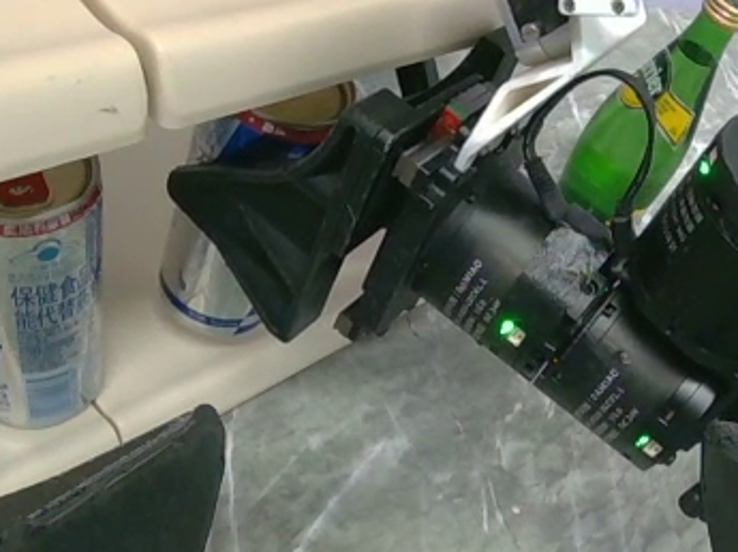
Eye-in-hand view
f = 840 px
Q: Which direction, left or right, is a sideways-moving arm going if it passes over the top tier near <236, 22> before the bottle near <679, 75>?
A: Right.
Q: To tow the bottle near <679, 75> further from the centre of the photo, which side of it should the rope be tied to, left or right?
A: Right.
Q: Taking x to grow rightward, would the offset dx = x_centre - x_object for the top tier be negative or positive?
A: Positive.
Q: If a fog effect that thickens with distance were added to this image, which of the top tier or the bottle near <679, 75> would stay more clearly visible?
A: The top tier.
